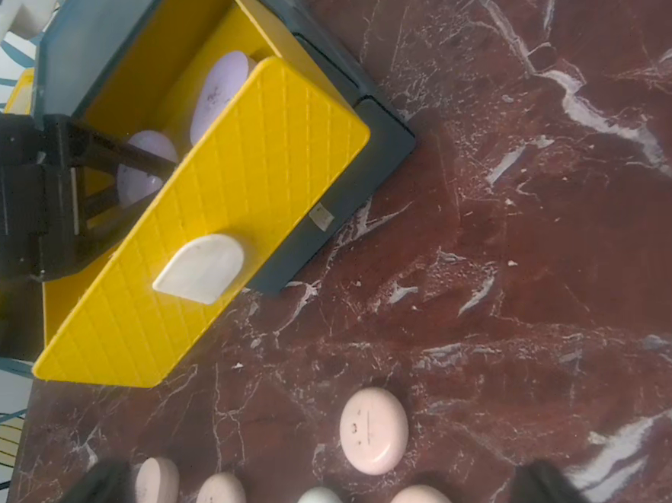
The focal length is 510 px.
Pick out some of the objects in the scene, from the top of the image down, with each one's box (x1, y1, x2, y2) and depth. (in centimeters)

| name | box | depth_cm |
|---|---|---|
| white oval soap | [190, 51, 255, 145] | 28.9 |
| white oval soap | [340, 387, 408, 475] | 33.2 |

